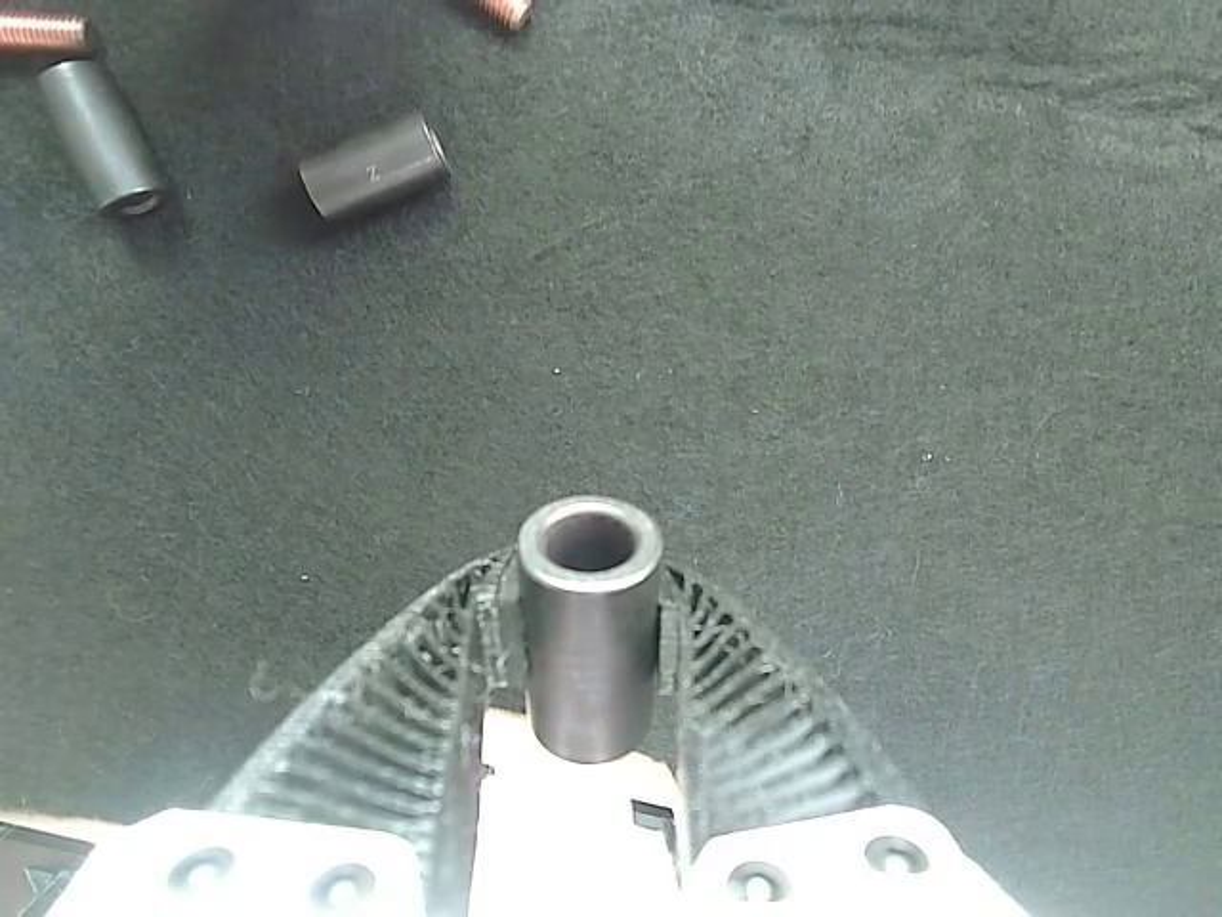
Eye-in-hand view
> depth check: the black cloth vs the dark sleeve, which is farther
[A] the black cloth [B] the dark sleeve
A
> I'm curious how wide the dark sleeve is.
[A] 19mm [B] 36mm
A
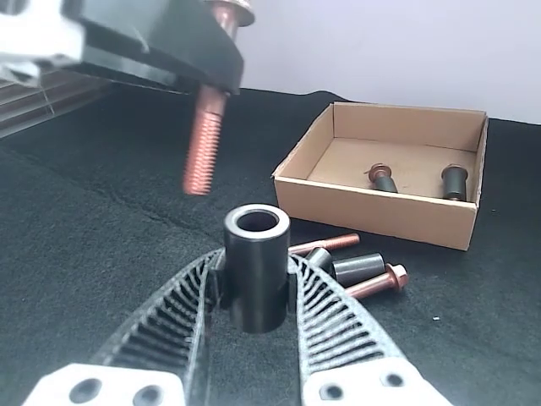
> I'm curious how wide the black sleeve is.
19mm
